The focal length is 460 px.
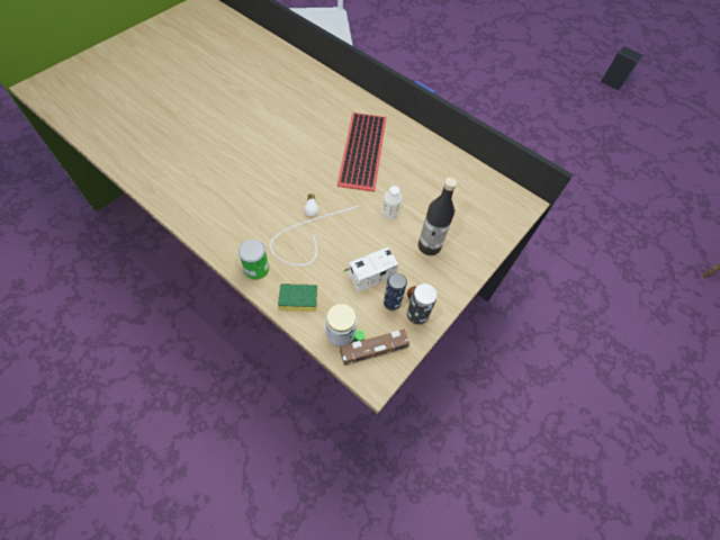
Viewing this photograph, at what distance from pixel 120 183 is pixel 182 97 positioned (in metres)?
0.444

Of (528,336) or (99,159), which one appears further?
(528,336)

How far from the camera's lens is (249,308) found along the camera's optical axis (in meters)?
2.101

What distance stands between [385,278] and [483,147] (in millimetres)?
615

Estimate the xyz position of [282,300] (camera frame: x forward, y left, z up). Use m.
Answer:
(1.272, 0.215, -0.086)

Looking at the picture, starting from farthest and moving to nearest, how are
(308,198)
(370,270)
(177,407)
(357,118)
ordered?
(177,407) > (357,118) > (308,198) > (370,270)

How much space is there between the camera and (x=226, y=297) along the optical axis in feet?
6.967

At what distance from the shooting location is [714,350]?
211.9 centimetres

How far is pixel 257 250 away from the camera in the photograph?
4.147ft

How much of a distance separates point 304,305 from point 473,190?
2.350 ft

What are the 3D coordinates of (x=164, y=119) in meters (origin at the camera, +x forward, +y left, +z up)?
(1.649, 0.706, 0.543)

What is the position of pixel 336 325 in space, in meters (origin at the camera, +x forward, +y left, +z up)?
(1.165, 0.059, -0.142)

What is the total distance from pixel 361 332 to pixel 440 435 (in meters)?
0.872

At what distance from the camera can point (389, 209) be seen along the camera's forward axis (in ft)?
4.709

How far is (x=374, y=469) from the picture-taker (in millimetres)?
1786

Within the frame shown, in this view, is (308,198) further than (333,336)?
Yes

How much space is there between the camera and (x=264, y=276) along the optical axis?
4.398ft

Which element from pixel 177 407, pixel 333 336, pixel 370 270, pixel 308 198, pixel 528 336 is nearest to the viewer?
pixel 333 336

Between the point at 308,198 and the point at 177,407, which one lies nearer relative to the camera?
the point at 308,198

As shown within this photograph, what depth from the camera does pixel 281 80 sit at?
1790mm

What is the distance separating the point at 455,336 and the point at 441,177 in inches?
32.25

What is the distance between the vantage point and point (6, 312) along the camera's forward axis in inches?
79.96

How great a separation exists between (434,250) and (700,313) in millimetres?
1669
